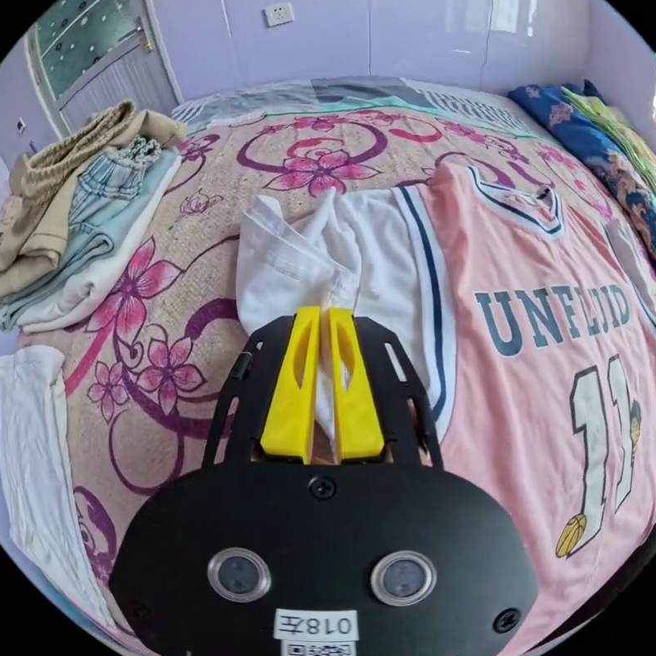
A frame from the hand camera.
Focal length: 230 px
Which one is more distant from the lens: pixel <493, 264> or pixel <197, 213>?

pixel <197, 213>

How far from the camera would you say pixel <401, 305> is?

approx. 7.7in

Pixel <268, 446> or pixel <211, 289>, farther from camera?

pixel <211, 289>

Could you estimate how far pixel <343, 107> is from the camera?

approx. 16.9in

